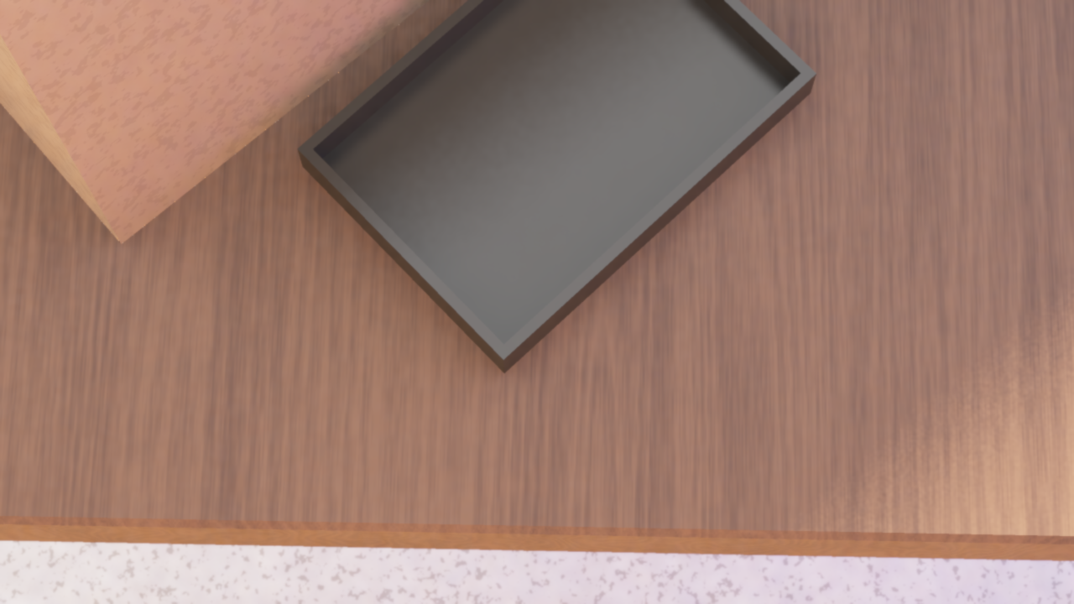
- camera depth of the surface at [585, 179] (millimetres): 660
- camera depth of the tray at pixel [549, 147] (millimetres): 662
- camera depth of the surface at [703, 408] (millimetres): 644
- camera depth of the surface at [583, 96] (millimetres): 667
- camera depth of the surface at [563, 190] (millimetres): 659
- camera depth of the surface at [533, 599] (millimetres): 1323
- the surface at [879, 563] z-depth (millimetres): 1328
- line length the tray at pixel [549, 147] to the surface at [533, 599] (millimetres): 695
